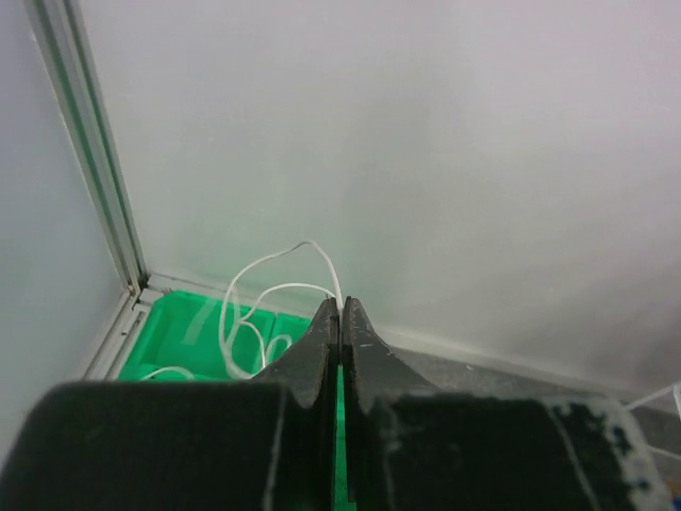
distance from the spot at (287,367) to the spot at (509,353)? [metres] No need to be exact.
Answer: 0.72 metres
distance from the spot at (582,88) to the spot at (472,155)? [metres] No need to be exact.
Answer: 0.11 metres
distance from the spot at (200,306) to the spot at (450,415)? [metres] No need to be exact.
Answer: 0.63 metres
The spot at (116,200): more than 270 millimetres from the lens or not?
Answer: yep
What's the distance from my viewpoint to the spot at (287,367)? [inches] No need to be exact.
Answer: 3 inches
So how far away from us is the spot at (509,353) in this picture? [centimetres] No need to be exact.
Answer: 72 centimetres
